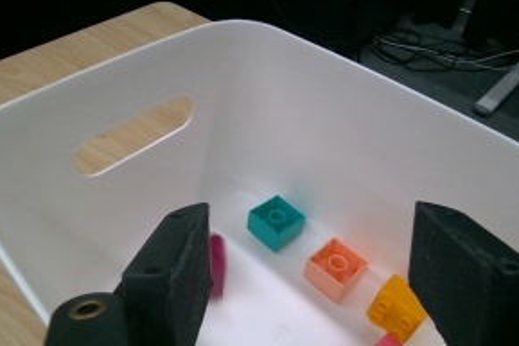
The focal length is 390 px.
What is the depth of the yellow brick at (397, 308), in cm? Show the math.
True size ≈ 2.9 cm
Opposite edges: (379, 293), (417, 325)
Size in the image = √((417 - 379)² + (325 - 293)²) = 50 px
Depth = focal length · true size / size in the image = 390 · 2.9 / 50 = 22.6 cm
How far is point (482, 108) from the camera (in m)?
1.528
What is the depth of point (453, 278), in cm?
8.3
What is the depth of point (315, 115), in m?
0.246
